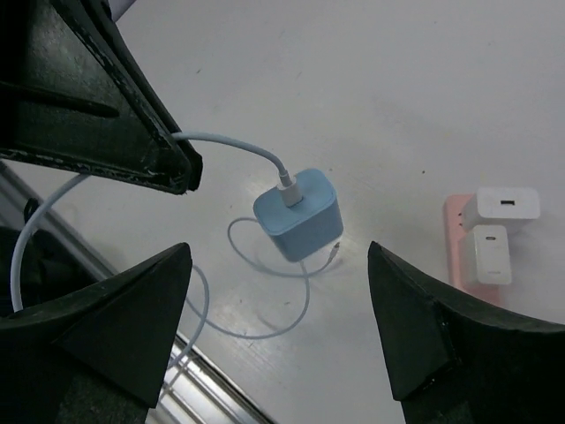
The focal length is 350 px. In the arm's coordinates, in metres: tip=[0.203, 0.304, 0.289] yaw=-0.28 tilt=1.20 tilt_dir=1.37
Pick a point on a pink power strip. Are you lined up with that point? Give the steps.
Pink power strip: at (487, 293)
Going straight down, the gripper lands at: (338, 298)
Offset right in the image ≈ 0.156 m
Offset up in the image ≈ 0.001 m
Image right, in the arm's axes = (cos(yaw), sin(yaw)) = (cos(-0.28), sin(-0.28)) = (0.961, -0.276)
Image up, in the arm's axes = (-sin(yaw), cos(yaw)) = (0.276, 0.961)
Move = offset right * image right + offset up * image up = 0.156 * (0.961, -0.276) + 0.001 * (0.276, 0.961) = (0.150, -0.042) m
Goal = tip + move = (0.203, 0.304) + (0.150, -0.042) = (0.353, 0.262) m
Distance to move = sqrt(0.150^2 + (-0.042)^2) = 0.156 m
Lined up (within 0.02 m)? 0.156 >= 0.02, so no
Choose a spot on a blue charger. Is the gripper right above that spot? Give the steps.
Blue charger: at (301, 229)
Going straight down, the gripper lands at: (338, 298)
Offset right in the image ≈ 0.005 m, after correcting for the viewing angle (in raw pixels, the point is left of the landing spot)
Offset up in the image ≈ 0.018 m
Image right, in the arm's axes = (cos(yaw), sin(yaw)) = (cos(-0.28), sin(-0.28)) = (0.961, -0.276)
Image up, in the arm's axes = (-sin(yaw), cos(yaw)) = (0.276, 0.961)
Move = offset right * image right + offset up * image up = 0.005 * (0.961, -0.276) + 0.018 * (0.276, 0.961) = (0.010, 0.016) m
Goal = tip + move = (0.203, 0.304) + (0.010, 0.016) = (0.213, 0.320) m
Distance to move = sqrt(0.010^2 + 0.016^2) = 0.019 m
Lined up (within 0.02 m)? 0.019 < 0.02, so yes
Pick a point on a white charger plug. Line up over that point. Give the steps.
White charger plug: at (507, 207)
Going straight down, the gripper lands at: (338, 298)
Offset right in the image ≈ 0.169 m
Offset up in the image ≈ 0.077 m
Image right, in the arm's axes = (cos(yaw), sin(yaw)) = (cos(-0.28), sin(-0.28)) = (0.961, -0.276)
Image up, in the arm's axes = (-sin(yaw), cos(yaw)) = (0.276, 0.961)
Move = offset right * image right + offset up * image up = 0.169 * (0.961, -0.276) + 0.077 * (0.276, 0.961) = (0.184, 0.027) m
Goal = tip + move = (0.203, 0.304) + (0.184, 0.027) = (0.387, 0.331) m
Distance to move = sqrt(0.184^2 + 0.027^2) = 0.186 m
Already lined up (within 0.02 m)? 0.186 >= 0.02, so no
